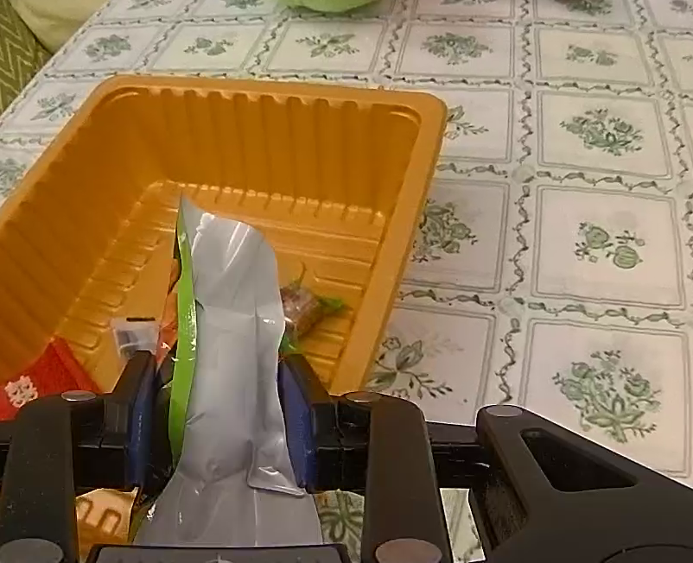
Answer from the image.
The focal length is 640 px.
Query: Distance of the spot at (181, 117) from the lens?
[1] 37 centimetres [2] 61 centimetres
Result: 1
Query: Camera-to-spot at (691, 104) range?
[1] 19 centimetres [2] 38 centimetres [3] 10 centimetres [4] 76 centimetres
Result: 2
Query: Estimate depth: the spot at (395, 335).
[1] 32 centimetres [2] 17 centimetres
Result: 1
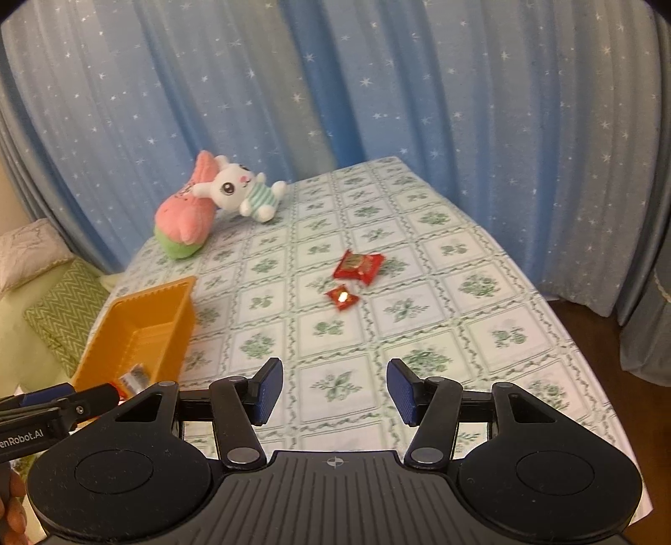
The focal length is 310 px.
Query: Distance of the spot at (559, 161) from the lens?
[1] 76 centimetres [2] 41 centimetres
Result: 1
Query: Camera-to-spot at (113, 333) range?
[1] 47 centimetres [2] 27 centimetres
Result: 1
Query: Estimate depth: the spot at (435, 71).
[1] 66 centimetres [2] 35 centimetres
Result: 1
